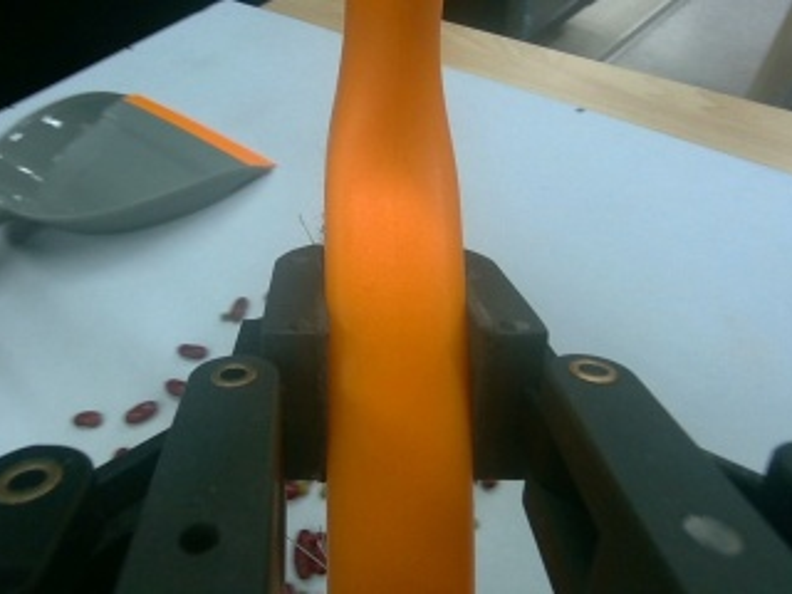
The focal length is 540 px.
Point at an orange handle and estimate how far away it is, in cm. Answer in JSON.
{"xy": [397, 365], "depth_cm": 6.8}
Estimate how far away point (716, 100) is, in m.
0.39
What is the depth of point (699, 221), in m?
0.29
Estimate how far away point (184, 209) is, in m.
0.34
